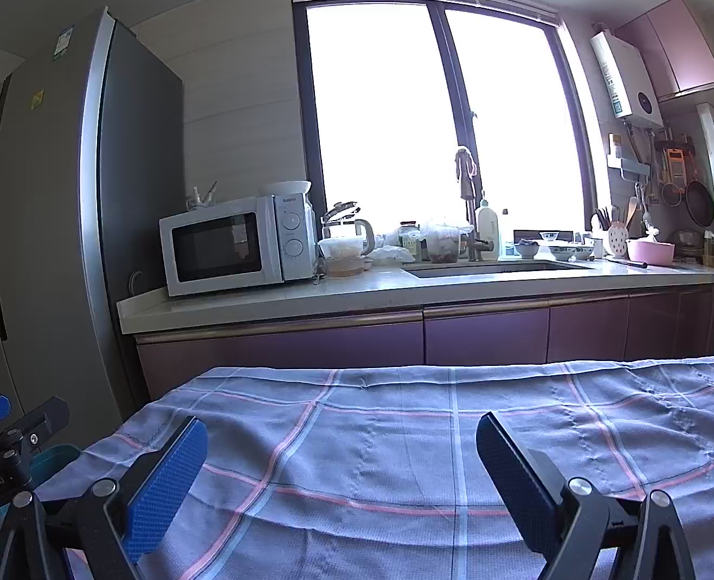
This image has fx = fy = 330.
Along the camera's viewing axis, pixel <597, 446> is 23.5 centimetres out.
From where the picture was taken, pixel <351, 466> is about 27.4 centimetres away.
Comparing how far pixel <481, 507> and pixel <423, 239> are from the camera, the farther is pixel <423, 239>.
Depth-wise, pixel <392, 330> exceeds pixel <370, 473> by 46.6 centimetres.
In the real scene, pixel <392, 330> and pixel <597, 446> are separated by 52.1 centimetres, point to point.
